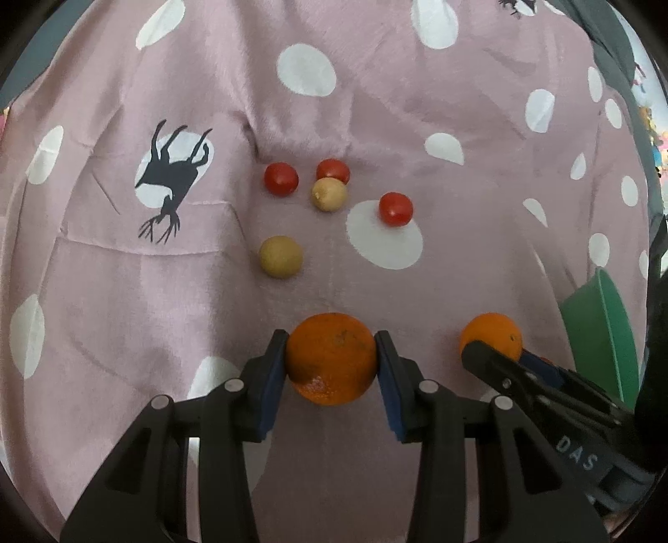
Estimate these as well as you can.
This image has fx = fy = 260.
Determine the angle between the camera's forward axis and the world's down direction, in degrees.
34°
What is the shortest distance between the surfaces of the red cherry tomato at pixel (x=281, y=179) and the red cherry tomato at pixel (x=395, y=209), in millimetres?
67 mm
